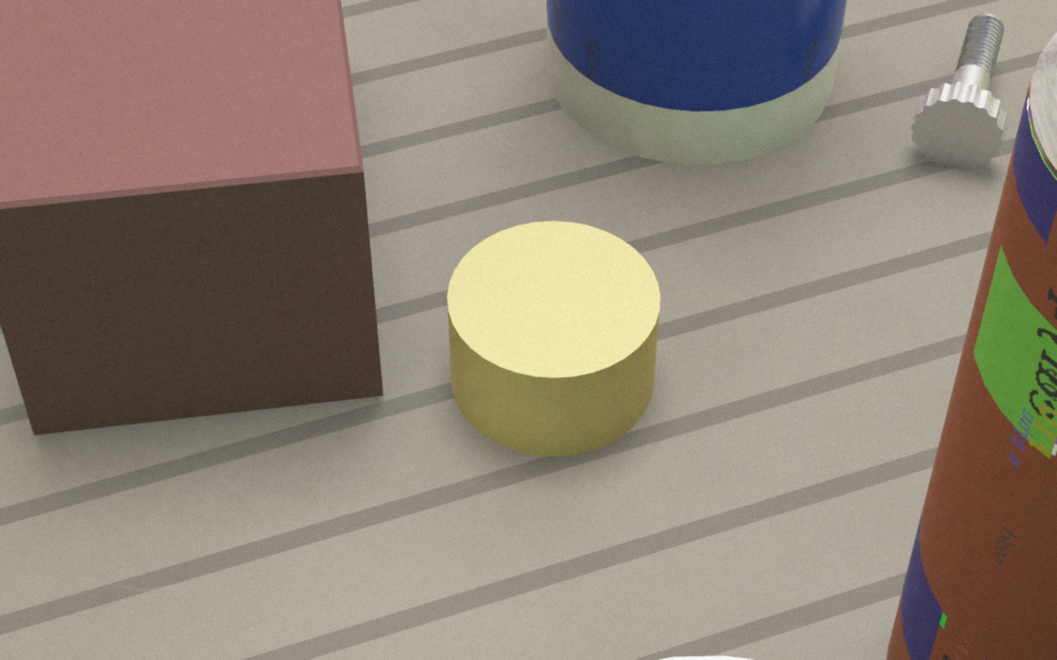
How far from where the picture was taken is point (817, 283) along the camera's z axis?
0.389 metres

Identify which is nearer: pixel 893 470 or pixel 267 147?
pixel 267 147

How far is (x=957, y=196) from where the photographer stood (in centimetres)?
40.6

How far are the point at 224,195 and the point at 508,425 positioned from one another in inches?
2.72

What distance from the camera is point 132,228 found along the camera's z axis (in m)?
0.327

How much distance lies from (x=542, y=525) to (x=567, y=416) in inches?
0.79

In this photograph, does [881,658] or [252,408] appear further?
[252,408]

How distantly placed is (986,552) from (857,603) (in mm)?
72

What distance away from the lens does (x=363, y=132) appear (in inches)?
16.50

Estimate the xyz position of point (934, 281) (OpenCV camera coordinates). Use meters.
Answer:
(0.081, -0.010, 0.390)

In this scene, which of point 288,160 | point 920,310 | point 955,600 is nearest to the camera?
point 955,600

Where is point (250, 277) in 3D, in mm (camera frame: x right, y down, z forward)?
(-48, -9, 340)

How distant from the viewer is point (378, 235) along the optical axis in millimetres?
398

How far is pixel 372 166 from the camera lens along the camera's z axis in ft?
1.352

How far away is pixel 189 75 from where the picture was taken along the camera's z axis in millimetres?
341

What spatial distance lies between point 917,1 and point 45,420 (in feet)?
0.719

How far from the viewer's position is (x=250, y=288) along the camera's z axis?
342mm
